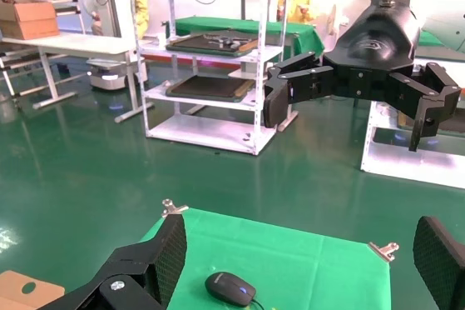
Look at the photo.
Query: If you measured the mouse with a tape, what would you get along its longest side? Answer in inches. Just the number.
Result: 3.9
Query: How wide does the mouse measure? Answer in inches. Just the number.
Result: 2.1
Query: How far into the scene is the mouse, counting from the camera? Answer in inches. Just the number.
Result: 27.5
